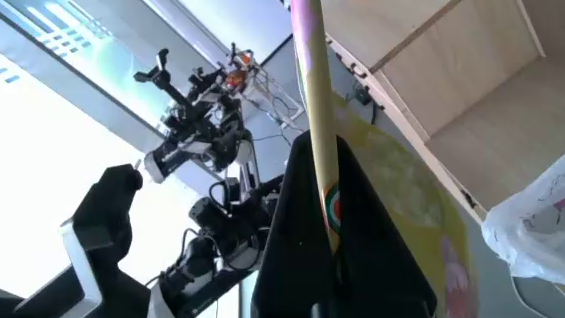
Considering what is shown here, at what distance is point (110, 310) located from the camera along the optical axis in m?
0.288

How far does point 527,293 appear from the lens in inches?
40.80

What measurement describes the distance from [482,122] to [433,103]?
11.6 cm

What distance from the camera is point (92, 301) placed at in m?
0.280

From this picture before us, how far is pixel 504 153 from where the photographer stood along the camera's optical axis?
2.114ft

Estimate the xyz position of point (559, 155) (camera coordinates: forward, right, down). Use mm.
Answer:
(558, 491, -6)

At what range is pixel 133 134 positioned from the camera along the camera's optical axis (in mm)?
2996

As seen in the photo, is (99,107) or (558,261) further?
(99,107)

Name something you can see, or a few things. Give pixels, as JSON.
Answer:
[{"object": "pouch", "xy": [311, 111]}]

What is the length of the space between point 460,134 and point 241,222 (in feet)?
1.811

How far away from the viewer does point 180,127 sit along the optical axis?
1.614 metres

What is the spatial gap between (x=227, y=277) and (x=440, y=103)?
646 mm

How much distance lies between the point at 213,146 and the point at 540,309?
140.8cm

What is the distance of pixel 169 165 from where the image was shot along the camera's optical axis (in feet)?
5.256

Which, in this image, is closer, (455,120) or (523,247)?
(523,247)

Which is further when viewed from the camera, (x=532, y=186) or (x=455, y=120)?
(x=455, y=120)

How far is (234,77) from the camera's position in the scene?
2622mm

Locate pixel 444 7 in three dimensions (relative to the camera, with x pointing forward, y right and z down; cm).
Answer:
(66.1, 33.6, -31.5)
